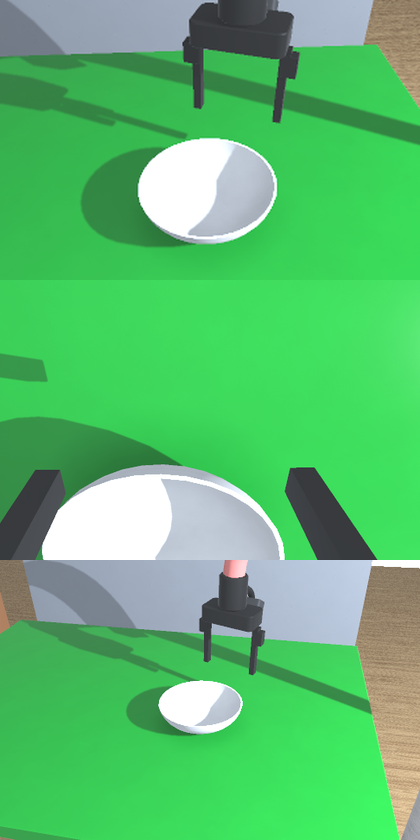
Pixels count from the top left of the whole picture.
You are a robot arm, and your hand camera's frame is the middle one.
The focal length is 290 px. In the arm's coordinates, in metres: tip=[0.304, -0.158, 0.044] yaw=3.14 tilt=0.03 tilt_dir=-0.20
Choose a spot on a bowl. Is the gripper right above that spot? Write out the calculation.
Bowl: at (162, 519)
Spot straight below the gripper: (178, 403)
Error right in the picture ≈ -0.014 m
Error up in the picture ≈ -0.102 m
Picture right, in the arm's axes = (cos(yaw), sin(yaw)) = (cos(3.14), sin(3.14)) = (-1.000, 0.002)
Picture up, in the arm's axes = (-sin(yaw), cos(yaw)) = (-0.002, -1.000)
Move = error right × picture right + error up × picture up = -0.014 × (-1.000, 0.002) + (-0.102) × (-0.002, -1.000) = (0.014, 0.102) m
Goal = tip + move = (0.304, -0.158) + (0.014, 0.102) = (0.318, -0.056) m
Distance to move = √(0.014² + 0.102²) = 0.103 m
Lined up (within 0.02 m)? 0.103 ≥ 0.02, so no
